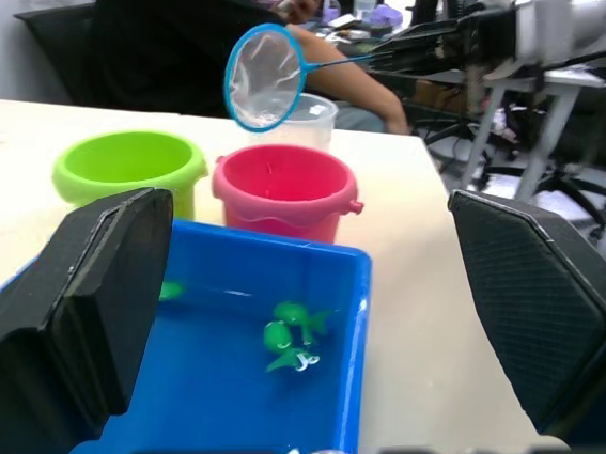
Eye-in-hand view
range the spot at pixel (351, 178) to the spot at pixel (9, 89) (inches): 32.0
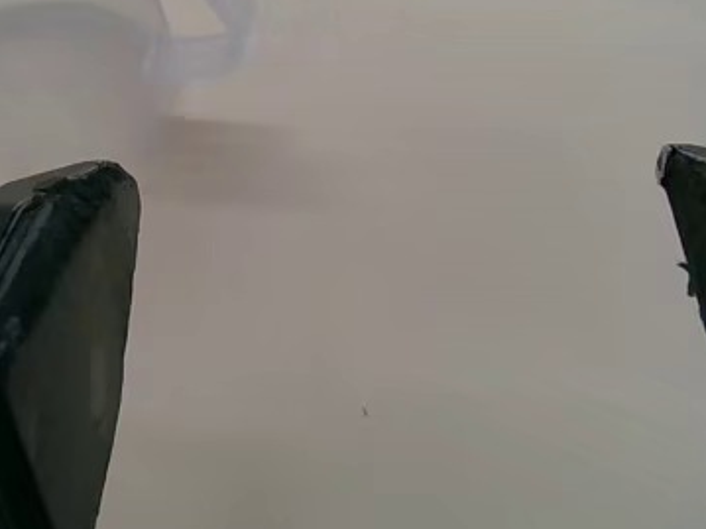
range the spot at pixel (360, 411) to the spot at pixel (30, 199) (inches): 2.9
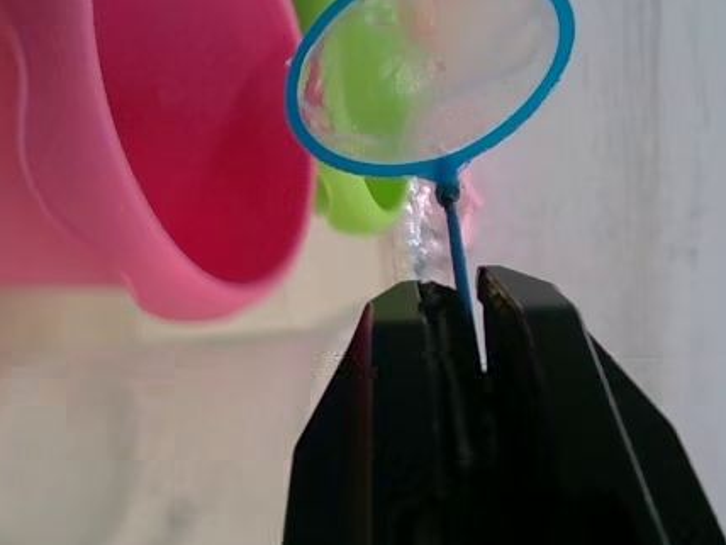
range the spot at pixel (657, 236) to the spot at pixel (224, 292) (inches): 23.6
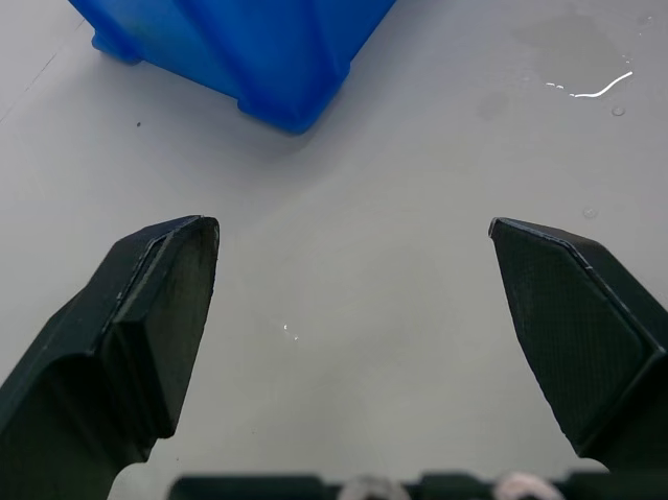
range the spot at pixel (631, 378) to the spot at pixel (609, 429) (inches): 0.4
